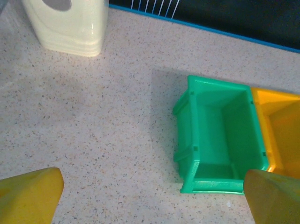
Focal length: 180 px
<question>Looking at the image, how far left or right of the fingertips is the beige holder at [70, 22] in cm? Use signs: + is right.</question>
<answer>-13.3</answer>
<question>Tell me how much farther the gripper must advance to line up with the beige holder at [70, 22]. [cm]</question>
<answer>25.3</answer>
